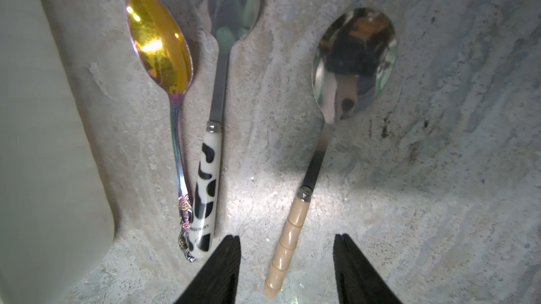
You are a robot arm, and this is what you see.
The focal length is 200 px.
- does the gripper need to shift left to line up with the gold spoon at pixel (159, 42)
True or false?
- True.
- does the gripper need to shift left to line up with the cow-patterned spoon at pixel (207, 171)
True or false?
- True.
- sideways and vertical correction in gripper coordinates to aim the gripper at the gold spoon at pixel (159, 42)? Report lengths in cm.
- To center the gold spoon at pixel (159, 42) on the tool axis, the gripper moves 6.1 cm to the left and 8.0 cm up.
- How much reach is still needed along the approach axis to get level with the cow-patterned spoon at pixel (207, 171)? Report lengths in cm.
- To be level with the cow-patterned spoon at pixel (207, 171), the gripper must still advance 3.3 cm.
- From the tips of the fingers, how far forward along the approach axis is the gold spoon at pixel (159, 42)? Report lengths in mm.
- The remaining forward travel before the fingers are even with the gold spoon at pixel (159, 42) is 44 mm.
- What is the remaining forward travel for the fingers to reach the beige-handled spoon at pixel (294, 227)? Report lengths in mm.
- Along where the gripper points, the separation between its tips and the beige-handled spoon at pixel (294, 227) is 20 mm.
